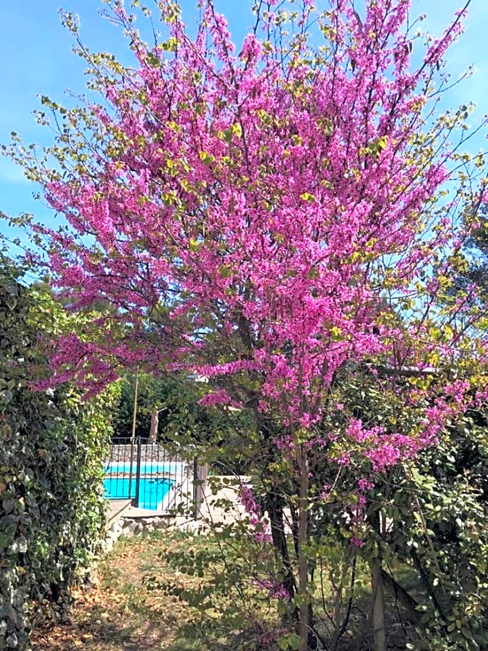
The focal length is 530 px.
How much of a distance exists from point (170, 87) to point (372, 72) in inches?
46.3

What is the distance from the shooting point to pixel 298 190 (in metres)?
2.72

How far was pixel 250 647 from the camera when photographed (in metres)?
2.80

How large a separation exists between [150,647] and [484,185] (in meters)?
3.81

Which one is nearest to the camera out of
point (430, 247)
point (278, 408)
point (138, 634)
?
point (278, 408)

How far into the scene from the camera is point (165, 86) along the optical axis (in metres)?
3.15

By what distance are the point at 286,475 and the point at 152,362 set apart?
37.2 inches

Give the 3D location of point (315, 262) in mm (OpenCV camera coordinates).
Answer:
(295, -262, 2193)

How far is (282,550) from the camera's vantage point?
3.09 metres

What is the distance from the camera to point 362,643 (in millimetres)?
3162

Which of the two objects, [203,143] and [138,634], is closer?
[203,143]

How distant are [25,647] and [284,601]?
5.36 ft

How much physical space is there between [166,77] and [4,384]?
205 centimetres

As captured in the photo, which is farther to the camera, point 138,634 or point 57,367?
point 138,634

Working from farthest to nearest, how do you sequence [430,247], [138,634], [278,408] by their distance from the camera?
[138,634]
[430,247]
[278,408]

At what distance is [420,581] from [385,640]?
432 millimetres

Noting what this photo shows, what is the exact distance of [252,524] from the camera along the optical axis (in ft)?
9.07

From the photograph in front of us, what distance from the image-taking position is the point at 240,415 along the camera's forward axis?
3.20 meters

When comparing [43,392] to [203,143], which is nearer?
[203,143]

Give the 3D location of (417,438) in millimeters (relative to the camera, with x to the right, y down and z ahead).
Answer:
(795, 518, 2426)

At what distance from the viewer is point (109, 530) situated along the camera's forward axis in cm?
635

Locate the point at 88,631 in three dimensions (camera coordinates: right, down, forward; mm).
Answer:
(-1159, 2290, 3965)

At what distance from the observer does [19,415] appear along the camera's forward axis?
316 cm
